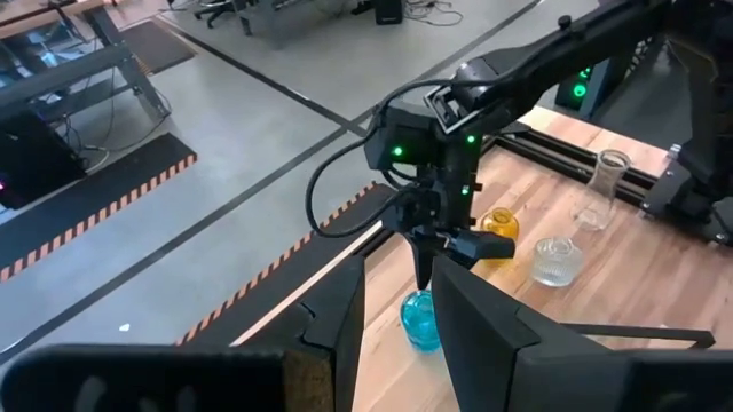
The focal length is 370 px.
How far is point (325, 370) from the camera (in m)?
0.050
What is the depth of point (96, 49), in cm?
272.6
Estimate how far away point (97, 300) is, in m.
1.746
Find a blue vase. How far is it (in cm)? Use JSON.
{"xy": [416, 313], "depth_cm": 49.7}
